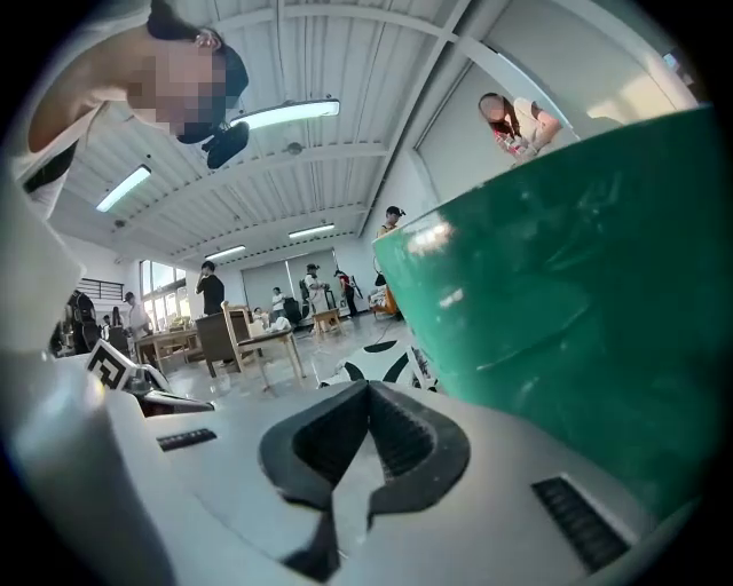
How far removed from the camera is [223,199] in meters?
2.457

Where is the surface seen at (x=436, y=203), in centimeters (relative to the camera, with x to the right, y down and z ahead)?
(96.8, -128.7, 221.1)

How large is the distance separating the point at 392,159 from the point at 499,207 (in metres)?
3.519

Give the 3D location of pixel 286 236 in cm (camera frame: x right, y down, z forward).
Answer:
(-220.9, -154.6, 430.2)

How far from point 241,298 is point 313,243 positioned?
101.04 inches

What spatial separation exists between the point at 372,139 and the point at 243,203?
2728mm

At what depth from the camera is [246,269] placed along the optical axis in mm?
4257

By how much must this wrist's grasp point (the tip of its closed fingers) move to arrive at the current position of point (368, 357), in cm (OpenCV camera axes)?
(0.4, 23.5, 64.5)

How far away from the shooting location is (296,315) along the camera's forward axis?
4.541 meters

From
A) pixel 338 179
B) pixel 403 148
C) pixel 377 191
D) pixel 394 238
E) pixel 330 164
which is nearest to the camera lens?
pixel 394 238

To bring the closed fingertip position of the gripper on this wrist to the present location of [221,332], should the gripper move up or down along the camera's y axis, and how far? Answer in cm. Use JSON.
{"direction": "down", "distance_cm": 41.6}

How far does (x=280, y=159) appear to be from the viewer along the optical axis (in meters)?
2.026

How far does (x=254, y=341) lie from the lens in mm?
890

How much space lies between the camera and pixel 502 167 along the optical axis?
1.208 meters

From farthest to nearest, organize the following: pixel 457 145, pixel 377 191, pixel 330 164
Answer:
pixel 377 191, pixel 330 164, pixel 457 145

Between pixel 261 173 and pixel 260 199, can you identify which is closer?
pixel 261 173

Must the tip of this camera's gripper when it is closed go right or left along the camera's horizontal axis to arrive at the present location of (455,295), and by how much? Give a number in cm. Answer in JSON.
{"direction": "right", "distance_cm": 11.9}

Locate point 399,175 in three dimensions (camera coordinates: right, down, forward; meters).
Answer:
(0.535, -2.085, 2.697)

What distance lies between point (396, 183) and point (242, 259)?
444.1 cm

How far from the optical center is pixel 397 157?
2.525 metres

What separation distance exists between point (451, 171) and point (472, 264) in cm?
242.5

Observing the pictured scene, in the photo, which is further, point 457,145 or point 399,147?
point 399,147

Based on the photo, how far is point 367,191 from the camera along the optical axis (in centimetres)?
386.1

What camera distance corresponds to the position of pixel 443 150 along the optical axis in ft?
5.833

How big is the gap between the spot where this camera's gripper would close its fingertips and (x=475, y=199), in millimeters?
190

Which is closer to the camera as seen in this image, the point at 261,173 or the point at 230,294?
the point at 261,173

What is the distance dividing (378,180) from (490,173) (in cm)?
241.1
